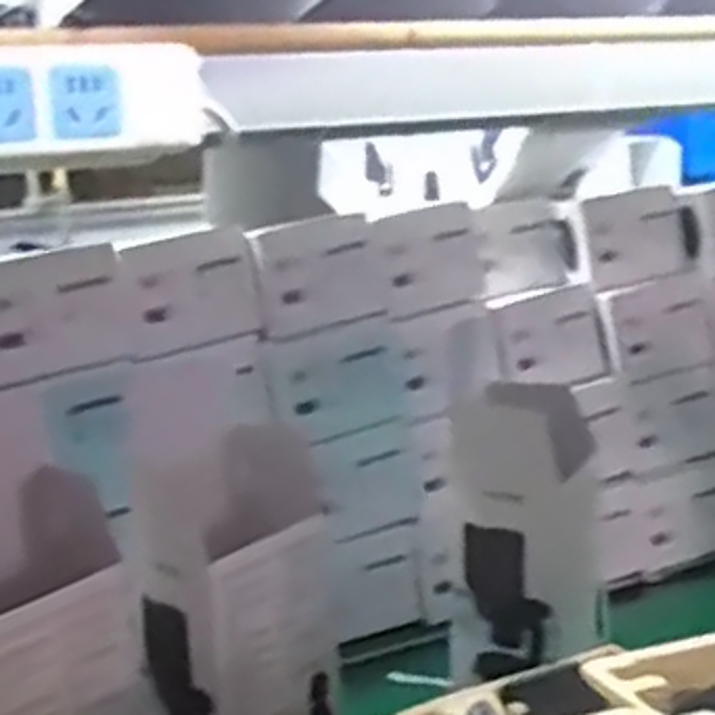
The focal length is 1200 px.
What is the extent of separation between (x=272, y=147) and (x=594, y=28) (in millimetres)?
517

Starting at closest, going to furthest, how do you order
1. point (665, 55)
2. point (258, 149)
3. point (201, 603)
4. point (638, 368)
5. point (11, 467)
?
point (665, 55) → point (201, 603) → point (11, 467) → point (258, 149) → point (638, 368)

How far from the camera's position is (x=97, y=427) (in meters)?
1.141

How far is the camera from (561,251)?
1.517m

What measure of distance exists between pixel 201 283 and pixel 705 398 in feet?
2.184

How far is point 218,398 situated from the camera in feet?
3.953

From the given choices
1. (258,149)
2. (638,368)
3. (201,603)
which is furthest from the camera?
(638,368)

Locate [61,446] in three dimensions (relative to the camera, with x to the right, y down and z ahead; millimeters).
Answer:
(-282, 85, 1131)

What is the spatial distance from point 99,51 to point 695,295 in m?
1.083

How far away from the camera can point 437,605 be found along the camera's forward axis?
1350 mm

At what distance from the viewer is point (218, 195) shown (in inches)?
49.74

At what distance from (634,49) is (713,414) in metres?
0.822

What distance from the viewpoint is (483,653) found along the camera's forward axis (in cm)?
116.0

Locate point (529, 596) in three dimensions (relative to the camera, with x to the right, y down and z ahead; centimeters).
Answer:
(16.1, 22.4, 114.0)

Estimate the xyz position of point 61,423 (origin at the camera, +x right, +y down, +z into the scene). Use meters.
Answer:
(-0.282, 0.063, 1.132)

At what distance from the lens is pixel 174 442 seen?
3.818ft

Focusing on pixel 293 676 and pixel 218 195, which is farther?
pixel 218 195

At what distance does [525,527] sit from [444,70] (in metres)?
0.560

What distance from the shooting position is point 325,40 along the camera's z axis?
25.85 inches

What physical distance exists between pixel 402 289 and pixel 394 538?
0.276 m

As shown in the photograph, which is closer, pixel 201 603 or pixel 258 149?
pixel 201 603

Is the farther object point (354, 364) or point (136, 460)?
point (354, 364)

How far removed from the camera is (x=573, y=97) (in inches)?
29.32
